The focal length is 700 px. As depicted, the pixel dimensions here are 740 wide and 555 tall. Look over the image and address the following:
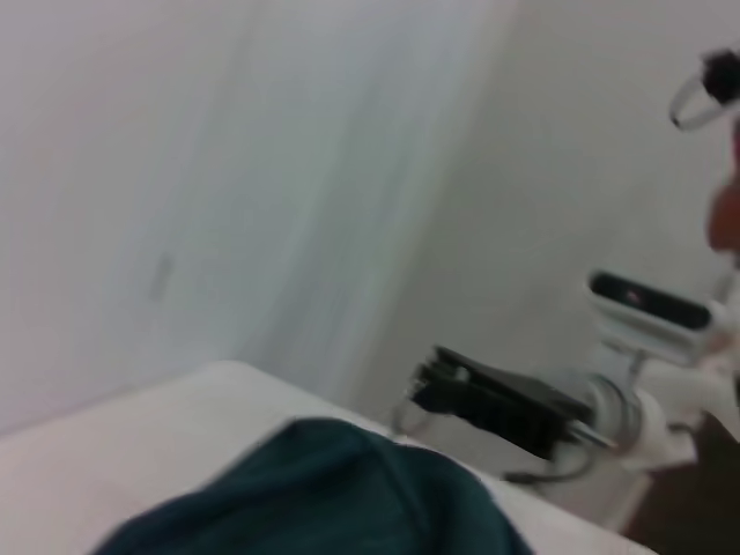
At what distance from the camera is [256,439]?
697mm

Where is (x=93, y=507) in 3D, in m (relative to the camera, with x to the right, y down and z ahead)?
(-0.191, 0.160, 0.504)

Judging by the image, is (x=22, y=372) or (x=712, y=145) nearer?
(x=22, y=372)

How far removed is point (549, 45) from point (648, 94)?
24.0 cm

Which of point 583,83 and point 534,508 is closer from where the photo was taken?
point 534,508

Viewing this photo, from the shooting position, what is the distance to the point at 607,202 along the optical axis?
1.611m

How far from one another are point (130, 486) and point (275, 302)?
494 mm

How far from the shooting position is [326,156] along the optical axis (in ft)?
3.156

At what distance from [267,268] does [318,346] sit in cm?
44.1

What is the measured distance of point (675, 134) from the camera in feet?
5.131

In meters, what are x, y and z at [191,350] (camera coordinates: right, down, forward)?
(-0.199, 0.081, 0.818)

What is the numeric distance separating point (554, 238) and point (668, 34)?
1.633ft

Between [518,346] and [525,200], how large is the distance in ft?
1.140

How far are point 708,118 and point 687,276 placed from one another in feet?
1.144

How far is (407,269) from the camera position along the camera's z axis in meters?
1.727

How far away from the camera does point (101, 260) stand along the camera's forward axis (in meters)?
0.578

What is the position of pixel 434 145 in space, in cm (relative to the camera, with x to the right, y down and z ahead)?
(15.9, -30.4, 157.5)

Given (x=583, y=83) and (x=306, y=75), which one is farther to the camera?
(x=583, y=83)

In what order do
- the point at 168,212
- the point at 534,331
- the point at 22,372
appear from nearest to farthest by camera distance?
the point at 22,372 → the point at 168,212 → the point at 534,331

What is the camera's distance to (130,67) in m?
0.513

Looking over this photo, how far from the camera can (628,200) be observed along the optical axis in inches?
63.06

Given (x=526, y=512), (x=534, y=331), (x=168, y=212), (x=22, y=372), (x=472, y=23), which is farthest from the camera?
(x=534, y=331)

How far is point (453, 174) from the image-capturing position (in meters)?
1.678
